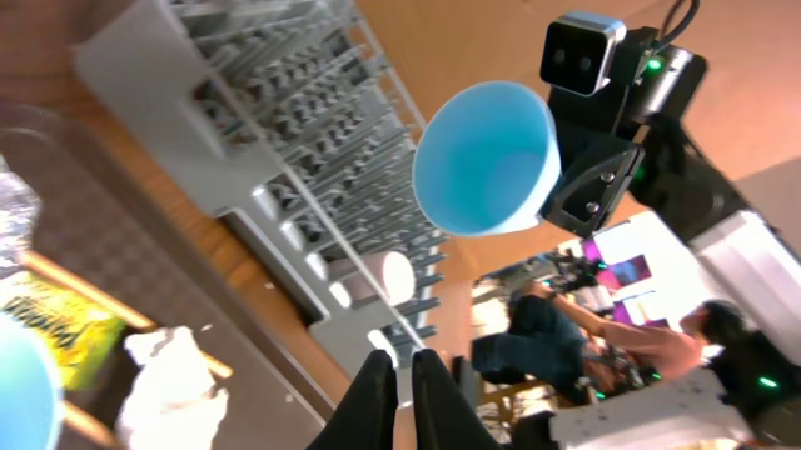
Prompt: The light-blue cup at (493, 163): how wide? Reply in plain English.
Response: Around 7.6 centimeters across.

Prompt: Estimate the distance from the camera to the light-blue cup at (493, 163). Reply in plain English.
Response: I'd estimate 22.1 centimeters.

